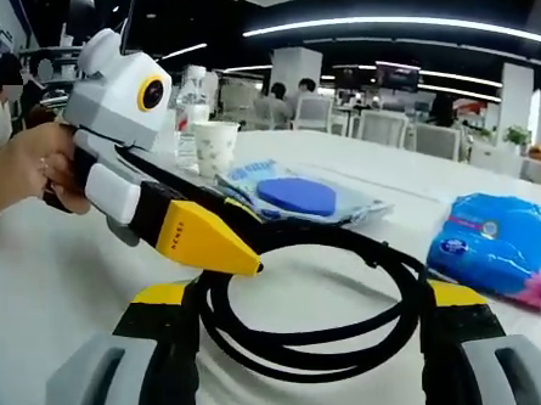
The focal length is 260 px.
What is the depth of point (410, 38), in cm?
472.5
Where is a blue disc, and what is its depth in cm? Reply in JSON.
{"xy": [300, 196], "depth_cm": 31.8}
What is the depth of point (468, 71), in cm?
465.3
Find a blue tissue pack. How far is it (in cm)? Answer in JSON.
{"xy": [495, 246], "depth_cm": 16.9}
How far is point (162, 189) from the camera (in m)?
0.110
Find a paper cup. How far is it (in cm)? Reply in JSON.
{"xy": [214, 136], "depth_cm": 36.3}
